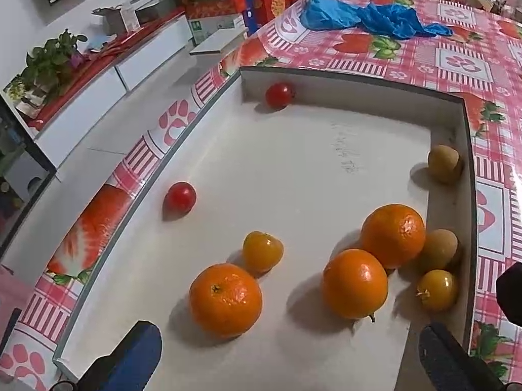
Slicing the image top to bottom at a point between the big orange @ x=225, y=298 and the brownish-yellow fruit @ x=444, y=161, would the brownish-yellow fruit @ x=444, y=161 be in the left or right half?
right
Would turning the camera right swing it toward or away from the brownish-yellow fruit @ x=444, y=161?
toward
